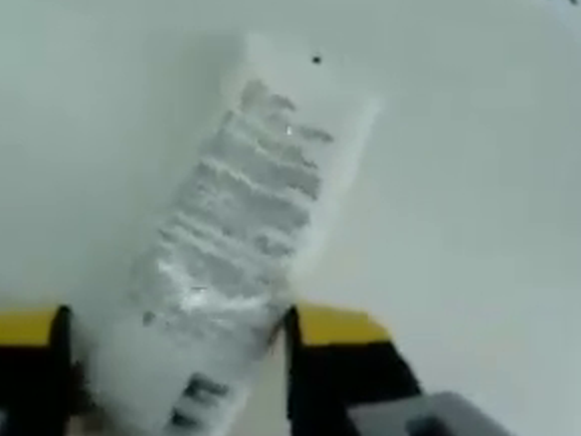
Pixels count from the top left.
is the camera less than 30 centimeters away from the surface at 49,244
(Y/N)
Y
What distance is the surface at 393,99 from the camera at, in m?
0.161 meters
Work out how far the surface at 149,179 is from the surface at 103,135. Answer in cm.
2.3 centimeters
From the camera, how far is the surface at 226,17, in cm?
15.0 centimeters
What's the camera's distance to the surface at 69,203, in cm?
12.3 centimeters
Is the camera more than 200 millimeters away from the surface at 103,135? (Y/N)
N
